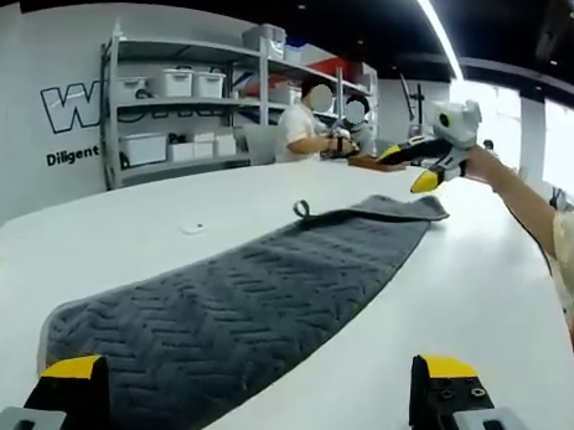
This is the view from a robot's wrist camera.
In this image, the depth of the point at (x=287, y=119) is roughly 64.4 in.
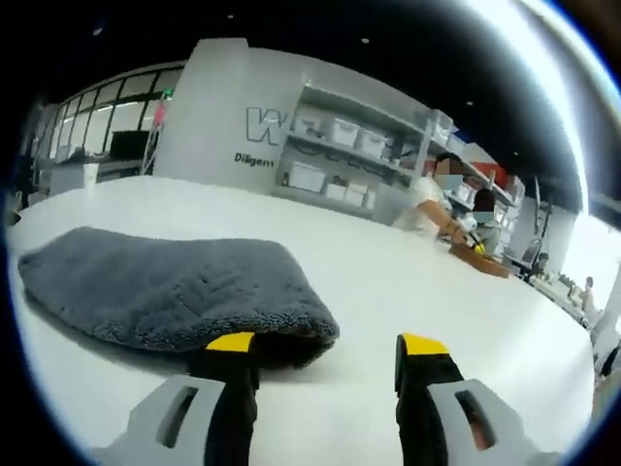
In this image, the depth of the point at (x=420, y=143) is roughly 95.0 in.
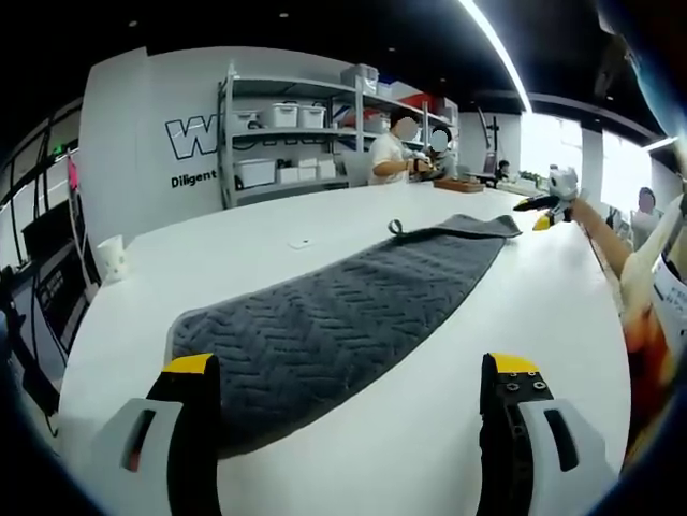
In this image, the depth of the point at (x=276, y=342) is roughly 7.2 in.
